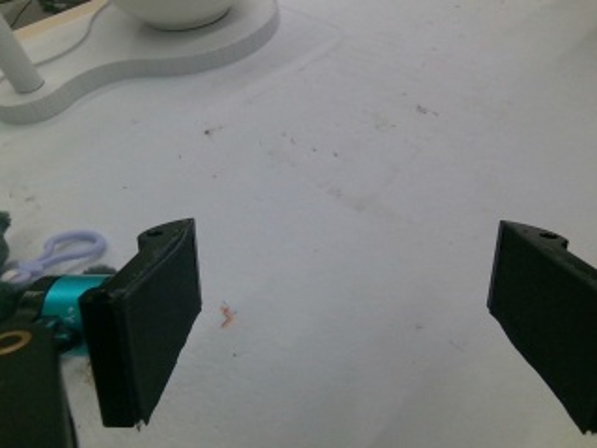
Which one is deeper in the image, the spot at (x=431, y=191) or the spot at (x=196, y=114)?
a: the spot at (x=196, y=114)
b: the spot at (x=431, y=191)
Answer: a: the spot at (x=196, y=114)
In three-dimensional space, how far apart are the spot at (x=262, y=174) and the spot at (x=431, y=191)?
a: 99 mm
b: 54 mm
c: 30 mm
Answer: a: 99 mm
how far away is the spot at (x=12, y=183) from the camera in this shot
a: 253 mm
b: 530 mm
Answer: a: 253 mm
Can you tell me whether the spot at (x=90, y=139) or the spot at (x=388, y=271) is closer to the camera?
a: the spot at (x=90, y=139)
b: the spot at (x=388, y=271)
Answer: b: the spot at (x=388, y=271)
